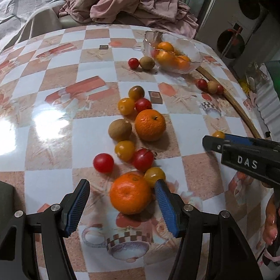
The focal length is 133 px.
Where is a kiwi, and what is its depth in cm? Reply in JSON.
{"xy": [120, 129], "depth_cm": 13.7}
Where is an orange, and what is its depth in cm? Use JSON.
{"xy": [130, 193], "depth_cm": 10.8}
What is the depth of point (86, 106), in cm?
16.8
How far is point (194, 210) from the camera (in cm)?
6.7
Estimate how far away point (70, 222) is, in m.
0.064
